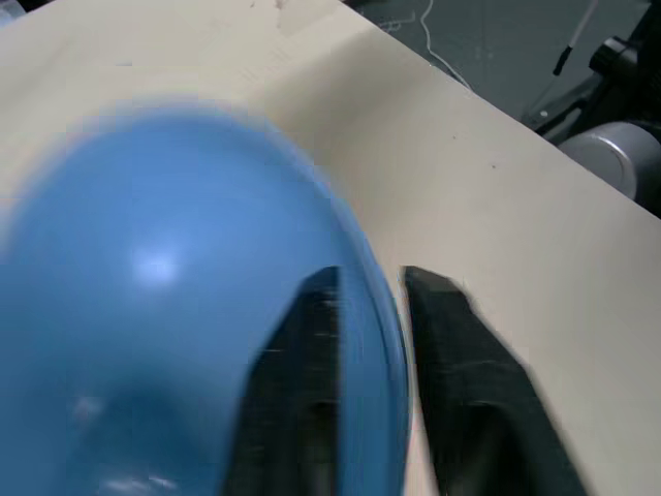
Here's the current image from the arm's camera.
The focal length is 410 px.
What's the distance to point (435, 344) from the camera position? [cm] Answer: About 7 cm
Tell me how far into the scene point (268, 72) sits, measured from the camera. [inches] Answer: About 12 in
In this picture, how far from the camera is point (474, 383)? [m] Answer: About 0.06 m
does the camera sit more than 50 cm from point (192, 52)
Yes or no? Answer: No
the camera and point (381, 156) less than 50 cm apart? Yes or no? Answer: Yes
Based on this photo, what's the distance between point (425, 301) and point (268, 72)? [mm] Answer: About 270 mm
